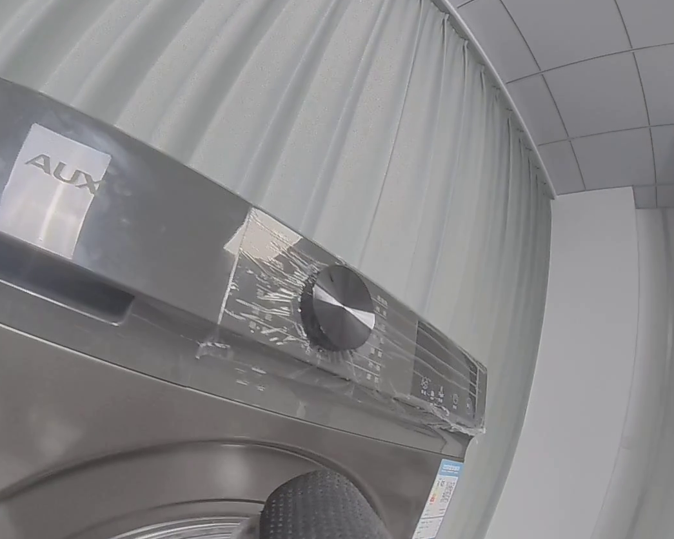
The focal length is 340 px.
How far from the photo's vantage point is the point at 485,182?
1834 mm

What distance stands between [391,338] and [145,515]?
0.231 metres

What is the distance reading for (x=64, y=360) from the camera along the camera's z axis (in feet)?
0.414

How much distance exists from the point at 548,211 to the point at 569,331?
42.83 inches

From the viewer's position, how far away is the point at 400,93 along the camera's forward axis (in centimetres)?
136.4

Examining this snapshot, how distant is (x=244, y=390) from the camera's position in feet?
0.618

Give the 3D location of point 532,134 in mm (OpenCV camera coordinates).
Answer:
(1544, -1098, 2504)

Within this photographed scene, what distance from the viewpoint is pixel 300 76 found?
101.0cm

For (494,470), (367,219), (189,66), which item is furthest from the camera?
(494,470)

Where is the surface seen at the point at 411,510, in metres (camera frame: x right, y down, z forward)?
(0.092, 0.251, 0.303)

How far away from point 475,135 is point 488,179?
0.812 ft

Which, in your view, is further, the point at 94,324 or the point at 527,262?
the point at 527,262

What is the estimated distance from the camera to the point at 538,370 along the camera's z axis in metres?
2.303

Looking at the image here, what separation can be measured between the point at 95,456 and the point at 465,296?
5.259 ft

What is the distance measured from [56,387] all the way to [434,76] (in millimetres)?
1899

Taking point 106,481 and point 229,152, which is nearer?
point 106,481

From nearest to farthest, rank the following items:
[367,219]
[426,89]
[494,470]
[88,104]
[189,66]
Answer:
[88,104]
[189,66]
[367,219]
[426,89]
[494,470]

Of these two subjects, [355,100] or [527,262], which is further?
[527,262]

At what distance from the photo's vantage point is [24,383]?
0.111 meters

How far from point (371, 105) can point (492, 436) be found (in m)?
1.886

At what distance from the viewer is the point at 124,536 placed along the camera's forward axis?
13.4cm

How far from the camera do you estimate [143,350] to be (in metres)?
0.153

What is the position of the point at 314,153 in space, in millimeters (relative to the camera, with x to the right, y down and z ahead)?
(-59, -347, 999)
